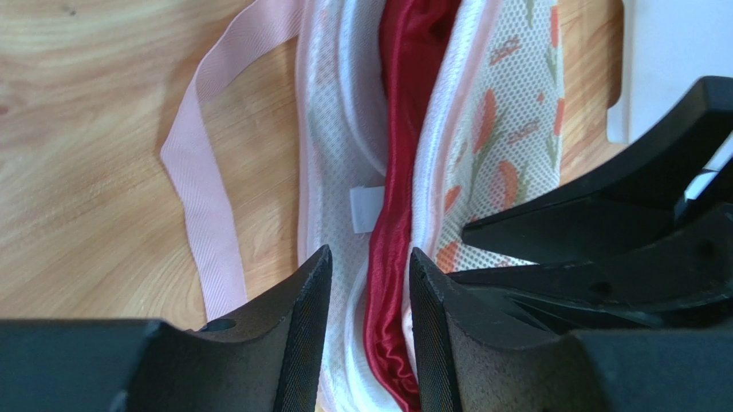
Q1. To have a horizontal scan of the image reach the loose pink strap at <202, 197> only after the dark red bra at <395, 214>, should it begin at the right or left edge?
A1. Right.

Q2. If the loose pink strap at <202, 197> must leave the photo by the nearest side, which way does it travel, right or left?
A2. Left.

